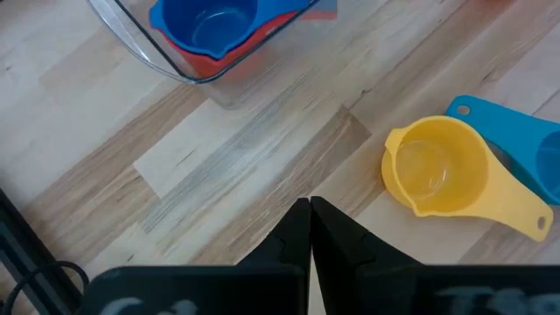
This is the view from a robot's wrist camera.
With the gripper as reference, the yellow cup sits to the right.
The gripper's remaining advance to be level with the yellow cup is 13.5 centimetres.
